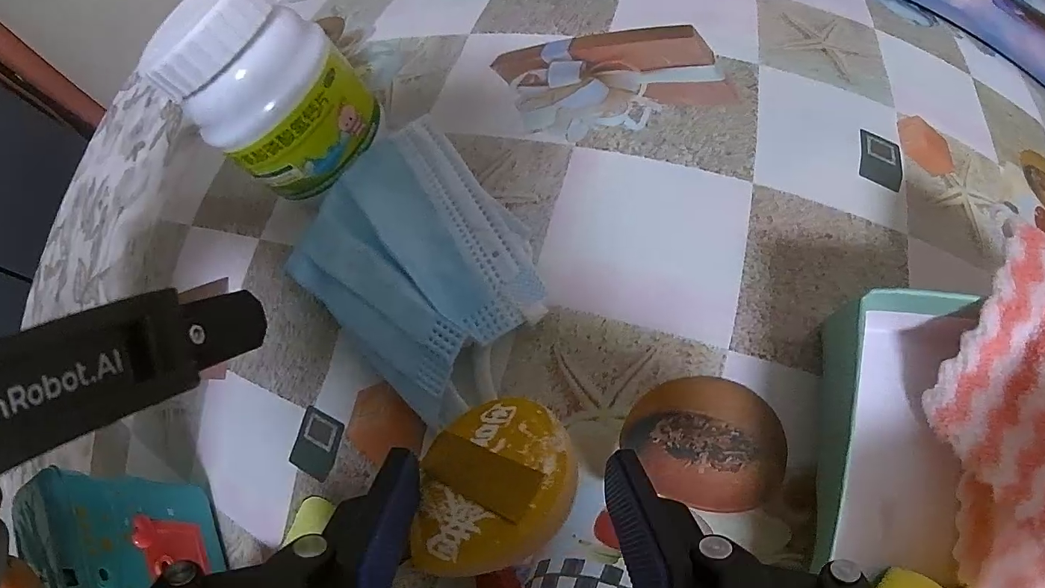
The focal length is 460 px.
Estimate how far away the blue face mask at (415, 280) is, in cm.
15.3
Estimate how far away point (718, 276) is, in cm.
13.5
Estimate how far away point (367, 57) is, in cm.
20.3
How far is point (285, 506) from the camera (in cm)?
15.7
